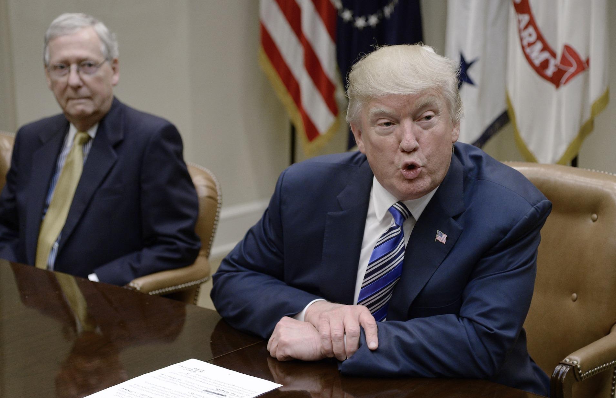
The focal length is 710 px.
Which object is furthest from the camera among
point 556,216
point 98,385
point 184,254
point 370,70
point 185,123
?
point 185,123

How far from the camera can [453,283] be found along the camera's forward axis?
1.58 meters

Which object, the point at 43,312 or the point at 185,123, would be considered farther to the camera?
the point at 185,123

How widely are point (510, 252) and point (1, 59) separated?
11.6 feet

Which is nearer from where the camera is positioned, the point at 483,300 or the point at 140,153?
the point at 483,300

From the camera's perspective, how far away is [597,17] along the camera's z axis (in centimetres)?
360

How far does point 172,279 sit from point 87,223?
410mm

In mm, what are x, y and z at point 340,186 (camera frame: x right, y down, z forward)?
(82, -31, 1801)

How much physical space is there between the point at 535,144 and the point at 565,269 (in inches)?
79.8

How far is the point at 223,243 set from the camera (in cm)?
535

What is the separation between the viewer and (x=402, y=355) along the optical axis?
140cm

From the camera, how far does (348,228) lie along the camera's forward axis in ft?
5.65

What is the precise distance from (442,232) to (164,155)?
1.30 meters

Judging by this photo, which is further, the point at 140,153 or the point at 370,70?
the point at 140,153

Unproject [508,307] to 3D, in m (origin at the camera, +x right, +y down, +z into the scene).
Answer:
(0.42, 0.23, 1.49)

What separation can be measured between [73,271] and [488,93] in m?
2.57

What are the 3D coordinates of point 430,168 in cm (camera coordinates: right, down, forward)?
(27, -7, 159)

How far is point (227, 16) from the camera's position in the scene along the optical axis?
510 centimetres

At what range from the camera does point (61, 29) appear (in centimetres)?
271

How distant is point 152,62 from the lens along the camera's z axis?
470 centimetres

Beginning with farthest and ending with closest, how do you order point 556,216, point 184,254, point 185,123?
point 185,123 > point 184,254 > point 556,216

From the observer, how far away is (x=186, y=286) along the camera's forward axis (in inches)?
99.5

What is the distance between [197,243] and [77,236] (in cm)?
44
